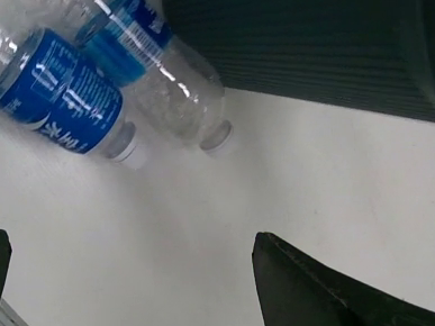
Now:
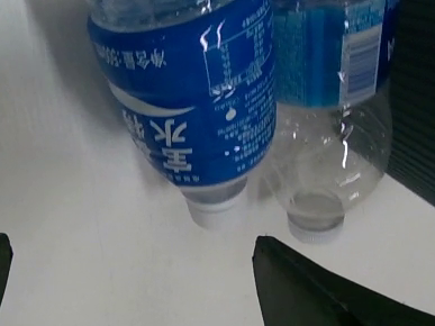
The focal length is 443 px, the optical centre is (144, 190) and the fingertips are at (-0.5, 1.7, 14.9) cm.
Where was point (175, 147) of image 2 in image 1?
[61, 135]
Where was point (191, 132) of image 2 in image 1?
[60, 123]
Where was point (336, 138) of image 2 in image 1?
[170, 87]
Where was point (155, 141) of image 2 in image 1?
[50, 137]
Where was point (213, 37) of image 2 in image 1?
[31, 78]
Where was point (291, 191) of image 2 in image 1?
[172, 131]
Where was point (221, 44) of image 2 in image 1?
[37, 79]
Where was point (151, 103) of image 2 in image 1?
[34, 122]
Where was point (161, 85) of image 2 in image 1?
[30, 111]
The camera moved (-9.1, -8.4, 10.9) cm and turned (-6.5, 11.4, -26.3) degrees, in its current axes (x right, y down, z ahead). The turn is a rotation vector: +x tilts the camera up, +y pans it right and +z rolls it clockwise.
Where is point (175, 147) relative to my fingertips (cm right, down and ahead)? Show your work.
Same point in image 1: (61, 135)
Lens distortion: small
With the camera's turn undone = (61, 135) rotated by (6.5, -11.4, 26.3) degrees = (13, 25)
Disparity in x = 13 − 175 = -162 px
Pixels from centre = 13 − 144 = -131 px
Depth = (focal length × move right − pixels from centre × move ahead) / disparity = (443 × (-9.1) − (-131) × 10.9) / (-162) = (-4031.3 − (-1427.9)) / (-162) = -2603.4 / (-162) = 16.1 cm
Right of the camera = (x − centre x) × depth / focal length = (175 − 144) × 16.1 / 443 = 1.1 cm
Down from the camera = (y − centre y) × depth / focal length = (147 − 190) × 16.1 / 443 = -1.6 cm
Offset = (right, down, depth) − fingertips = (1.1, -1.6, 16.1) − (-0.5, 1.7, 14.9) = (1.6, -3.3, 1.2) cm
Between the fingers? no
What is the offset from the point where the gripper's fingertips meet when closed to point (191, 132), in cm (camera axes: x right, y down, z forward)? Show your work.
Same point in image 1: (60, 123)
Lens distortion: small
With the camera's turn undone = (60, 123) rotated by (6.5, -11.4, 26.3) degrees = (18, 13)
Disparity in x = 18 − 191 = -173 px
Pixels from centre = 18 − 144 = -126 px
Depth = (focal length × move right − pixels from centre × move ahead) / disparity = (443 × (-9.1) − (-126) × 10.9) / (-173) = (-4031.3 − (-1373.4)) / (-173) = -2657.9 / (-173) = 15.4 cm
Right of the camera = (x − centre x) × depth / focal length = (191 − 144) × 15.4 / 443 = 1.6 cm
Down from the camera = (y − centre y) × depth / focal length = (132 − 190) × 15.4 / 443 = -2.0 cm
Offset = (right, down, depth) − fingertips = (1.6, -2.0, 15.4) − (-0.5, 1.7, 14.9) = (2.1, -3.7, 0.5) cm
Between the fingers? no
